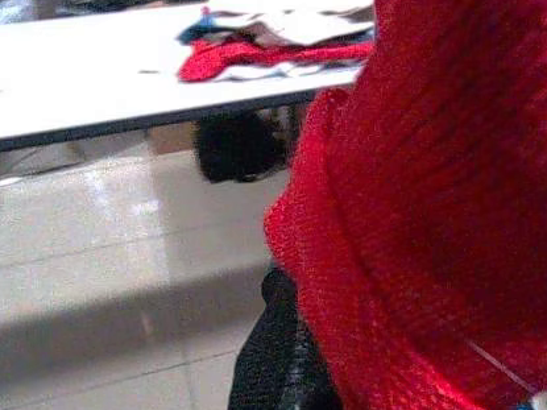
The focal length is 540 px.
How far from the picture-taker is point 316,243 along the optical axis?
0.190 feet

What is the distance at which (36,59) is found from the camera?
92.2cm

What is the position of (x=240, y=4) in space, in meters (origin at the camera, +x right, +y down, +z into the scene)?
(-0.056, -0.344, 0.911)

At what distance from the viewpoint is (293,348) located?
6.4cm

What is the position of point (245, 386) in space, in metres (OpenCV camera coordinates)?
(-0.003, 0.022, 0.065)

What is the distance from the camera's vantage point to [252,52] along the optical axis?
2.593 feet

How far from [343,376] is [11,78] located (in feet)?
3.002

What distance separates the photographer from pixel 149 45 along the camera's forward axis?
965mm

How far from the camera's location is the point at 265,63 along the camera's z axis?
808mm

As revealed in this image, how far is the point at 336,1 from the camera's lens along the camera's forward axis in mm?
863

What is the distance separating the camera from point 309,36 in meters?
0.821

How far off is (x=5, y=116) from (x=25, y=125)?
2.04 inches

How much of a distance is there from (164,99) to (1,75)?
299mm

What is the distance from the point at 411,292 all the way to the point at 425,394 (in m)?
0.010

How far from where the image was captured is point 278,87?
0.766m

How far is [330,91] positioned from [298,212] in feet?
0.049

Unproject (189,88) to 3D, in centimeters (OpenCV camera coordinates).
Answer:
(-12.0, -16.6, 76.4)

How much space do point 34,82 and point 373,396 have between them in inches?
34.54
